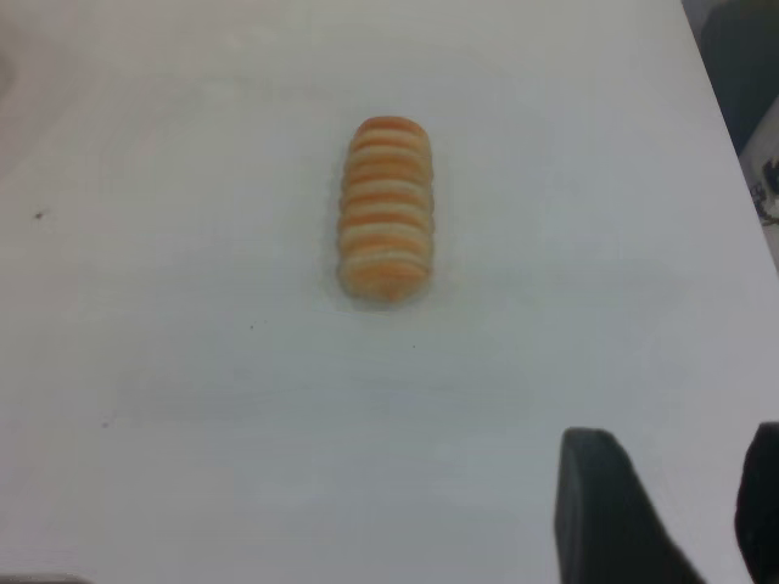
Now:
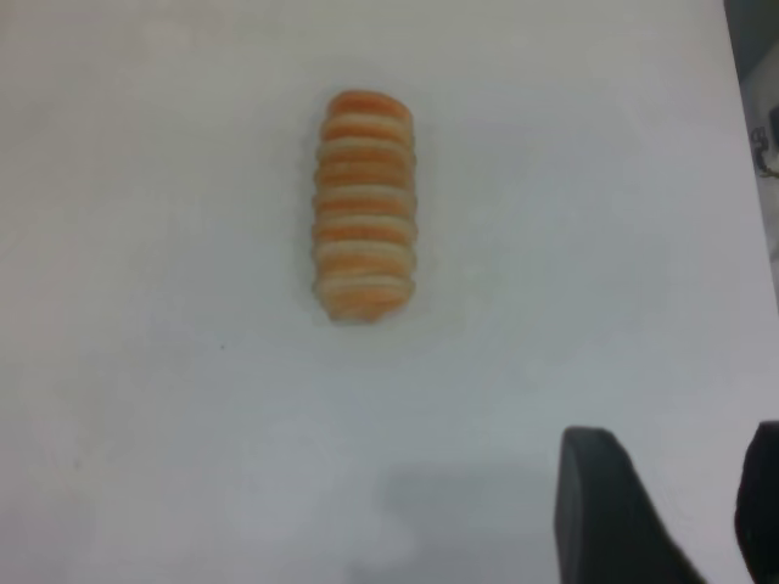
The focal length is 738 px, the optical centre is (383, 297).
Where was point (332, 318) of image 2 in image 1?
[354, 299]
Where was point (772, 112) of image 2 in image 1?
[765, 167]
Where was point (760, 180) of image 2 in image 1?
[763, 224]
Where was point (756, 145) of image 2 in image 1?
[755, 198]
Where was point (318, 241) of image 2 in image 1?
[342, 231]
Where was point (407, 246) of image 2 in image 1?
[425, 232]
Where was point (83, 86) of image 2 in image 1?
[146, 126]
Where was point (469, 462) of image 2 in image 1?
[489, 435]
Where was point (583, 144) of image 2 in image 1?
[586, 169]
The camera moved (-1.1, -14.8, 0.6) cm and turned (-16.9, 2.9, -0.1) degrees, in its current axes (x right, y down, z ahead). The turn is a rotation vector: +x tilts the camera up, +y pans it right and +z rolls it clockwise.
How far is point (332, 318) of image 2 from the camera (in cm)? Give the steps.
Match in image 1: (354, 299)
Lens distortion: small
Corrected for the turn = (354, 299) rotated by (16.9, -2.9, 0.1) degrees = (314, 74)
Disparity in y = 74 - 318 = -244 px
Pixels from centre = 74 - 297 = -223 px
Depth = (focal length × move down - pixels from centre × move ahead) / disparity = (738 × (-14.8) - (-223) × 0.6) / (-244) = (-10922.4 - (-133.8)) / (-244) = -10788.6 / (-244) = 44.2 cm
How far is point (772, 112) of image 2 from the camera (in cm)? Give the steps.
Match in image 1: (765, 167)
Lens distortion: small
Corrected for the turn = (765, 167) rotated by (16.9, -2.9, 0.1) degrees = (755, -70)
Disparity in y = -70 - 112 = -182 px
Pixels from centre = -70 - 297 = -367 px
Depth = (focal length × move down - pixels from centre × move ahead) / disparity = (738 × (-14.8) - (-367) × 0.6) / (-182) = (-10922.4 - (-220.2)) / (-182) = -10702.2 / (-182) = 58.8 cm
